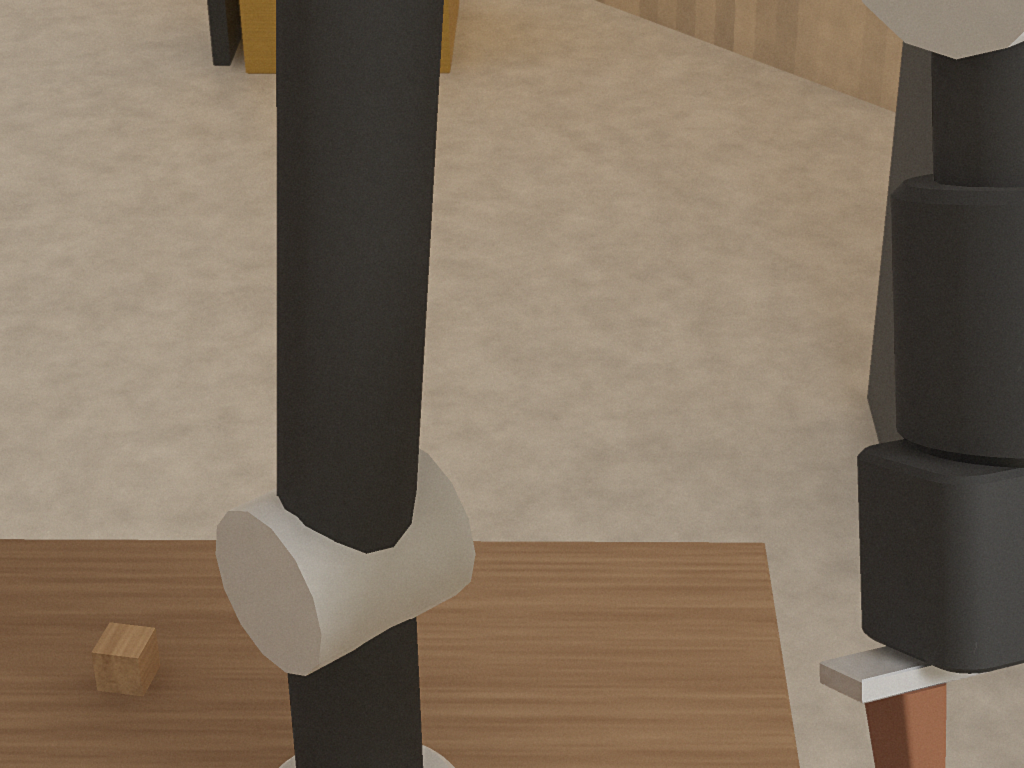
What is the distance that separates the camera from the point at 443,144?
3.42m

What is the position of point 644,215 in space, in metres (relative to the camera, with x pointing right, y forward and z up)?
(0.219, 3.164, 0.279)

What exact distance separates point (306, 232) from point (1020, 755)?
1610 mm

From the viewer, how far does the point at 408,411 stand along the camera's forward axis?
0.67 metres

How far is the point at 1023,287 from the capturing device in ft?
1.44

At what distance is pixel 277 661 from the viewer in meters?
0.72

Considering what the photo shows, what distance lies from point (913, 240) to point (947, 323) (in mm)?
22

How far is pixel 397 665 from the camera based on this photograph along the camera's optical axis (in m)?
0.73

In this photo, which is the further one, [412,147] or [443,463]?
[443,463]

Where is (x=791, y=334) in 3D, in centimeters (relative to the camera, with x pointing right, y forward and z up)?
(41.2, 281.9, 7.3)

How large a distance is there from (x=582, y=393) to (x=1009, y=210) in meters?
2.25

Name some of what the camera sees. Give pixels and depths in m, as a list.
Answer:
- block (126, 659): 0.889 m

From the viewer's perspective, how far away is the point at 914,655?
1.525 ft

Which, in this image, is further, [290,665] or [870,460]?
[290,665]

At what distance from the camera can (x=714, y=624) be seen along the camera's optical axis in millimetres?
941

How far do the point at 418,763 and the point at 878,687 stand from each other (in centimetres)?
34.8

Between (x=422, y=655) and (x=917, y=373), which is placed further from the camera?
(x=422, y=655)

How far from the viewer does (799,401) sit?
265.7 centimetres
